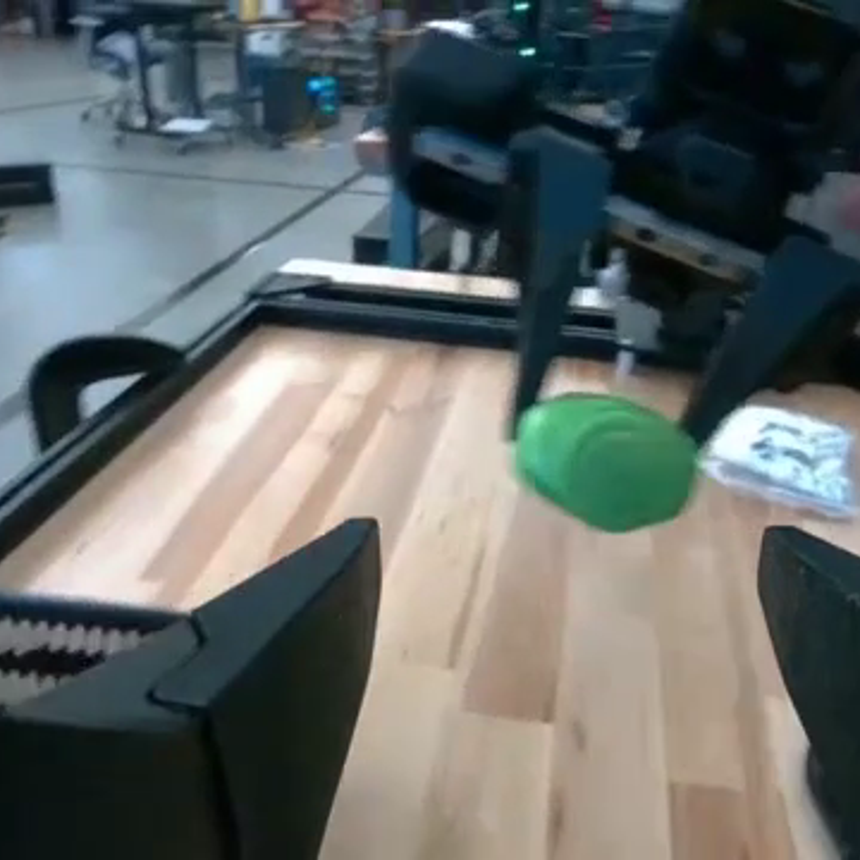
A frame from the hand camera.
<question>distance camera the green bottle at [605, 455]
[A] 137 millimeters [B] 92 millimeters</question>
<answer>[A] 137 millimeters</answer>
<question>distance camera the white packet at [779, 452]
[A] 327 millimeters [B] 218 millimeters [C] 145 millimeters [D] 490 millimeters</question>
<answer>[D] 490 millimeters</answer>
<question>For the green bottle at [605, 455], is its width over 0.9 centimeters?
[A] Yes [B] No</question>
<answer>[A] Yes</answer>
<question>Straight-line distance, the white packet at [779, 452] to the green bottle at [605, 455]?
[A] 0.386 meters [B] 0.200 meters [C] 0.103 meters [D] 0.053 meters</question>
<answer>[A] 0.386 meters</answer>
